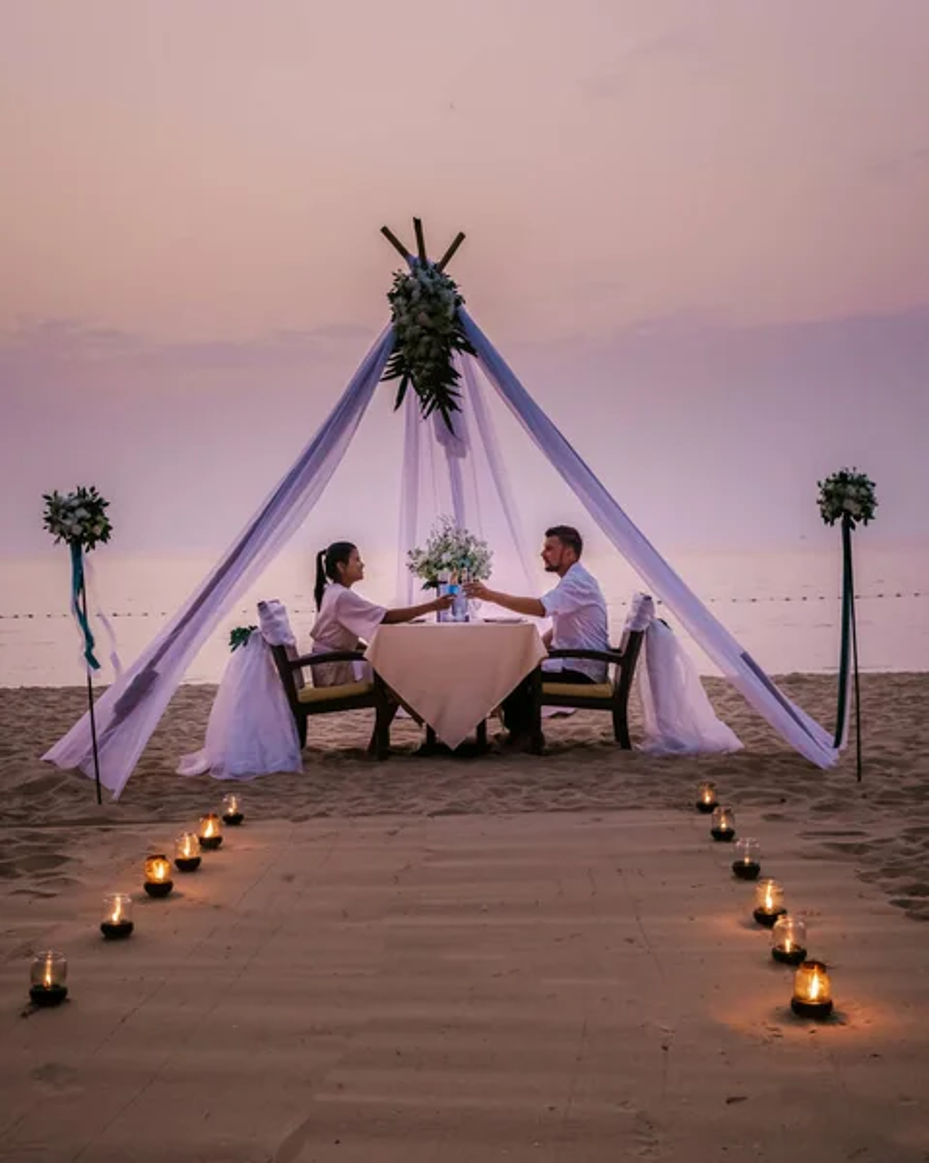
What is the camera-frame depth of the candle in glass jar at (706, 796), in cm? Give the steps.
Edges: (706, 782), (706, 814)
Actual span across the line of sight: about 13.5 cm
Apparent span = 814 - 782 = 32 px
Focal length: about 1310 px
Depth = focal length * actual span / apparent span = 1310 * 13.5 / 32 = 552.7 cm
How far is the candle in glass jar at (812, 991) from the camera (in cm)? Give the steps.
Edges: (812, 960), (812, 1019)
Actual span across the line of sight: about 13.5 cm
Apparent span = 1019 - 960 = 59 px
Depth = focal length * actual span / apparent span = 1310 * 13.5 / 59 = 299.7 cm
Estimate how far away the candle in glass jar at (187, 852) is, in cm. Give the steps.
Edges: (187, 832), (187, 873)
Actual span across the line of sight: about 14.3 cm
Apparent span = 873 - 832 = 41 px
Depth = focal length * actual span / apparent span = 1310 * 14.3 / 41 = 456.9 cm
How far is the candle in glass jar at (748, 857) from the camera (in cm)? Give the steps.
Edges: (746, 838), (746, 880)
Actual span across the line of sight: about 14.3 cm
Apparent span = 880 - 838 = 42 px
Depth = focal length * actual span / apparent span = 1310 * 14.3 / 42 = 446.0 cm
